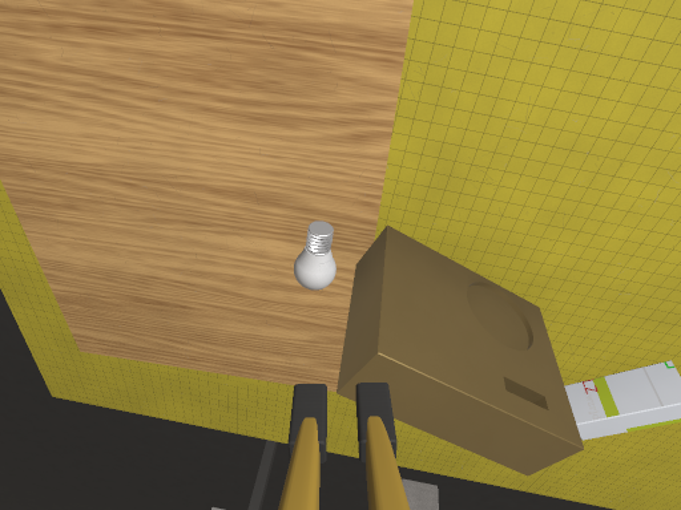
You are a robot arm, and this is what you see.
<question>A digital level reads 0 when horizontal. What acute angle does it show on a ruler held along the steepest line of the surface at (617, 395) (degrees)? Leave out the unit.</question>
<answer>90</answer>
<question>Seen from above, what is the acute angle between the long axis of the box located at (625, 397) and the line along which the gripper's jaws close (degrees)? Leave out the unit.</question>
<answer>34</answer>
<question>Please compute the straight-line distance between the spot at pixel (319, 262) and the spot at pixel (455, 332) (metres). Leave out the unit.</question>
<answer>0.096</answer>
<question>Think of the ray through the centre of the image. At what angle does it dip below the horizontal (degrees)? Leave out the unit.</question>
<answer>51</answer>
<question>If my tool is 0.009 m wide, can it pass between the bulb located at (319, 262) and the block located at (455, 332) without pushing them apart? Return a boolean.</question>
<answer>True</answer>
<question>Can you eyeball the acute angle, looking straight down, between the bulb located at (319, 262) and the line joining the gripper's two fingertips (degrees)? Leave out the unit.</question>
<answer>81</answer>
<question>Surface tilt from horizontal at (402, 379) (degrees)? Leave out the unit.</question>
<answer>0</answer>
